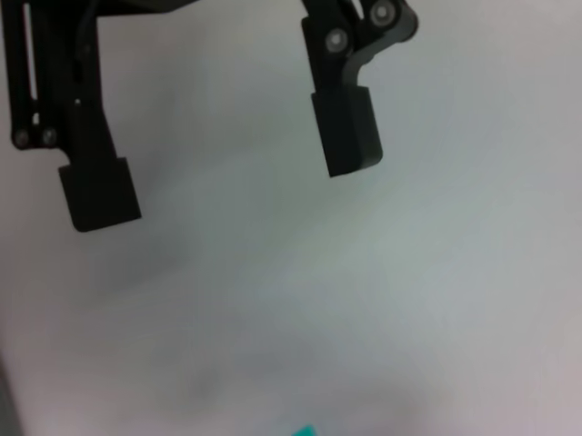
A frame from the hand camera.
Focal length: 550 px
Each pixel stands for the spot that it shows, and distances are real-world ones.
how far apart the spot at (x=128, y=118) and the spot at (x=568, y=386)
A rough figure will do.
About 20 cm
how far apart the spot at (x=505, y=260) and the spot at (x=258, y=325)
A rough figure will do.
About 9 cm
how far apart the spot at (x=566, y=340) and the spot at (x=297, y=137)
A rough figure will do.
About 12 cm
From where this photo was taken, how far away is the spot at (x=505, y=260)? A rough figure will do.
About 20 cm
The spot at (x=297, y=137) — depth? A rough figure will do.
About 23 cm
Which is nearest the camera out of the spot at (x=566, y=340) and the spot at (x=128, y=118)?
The spot at (x=566, y=340)
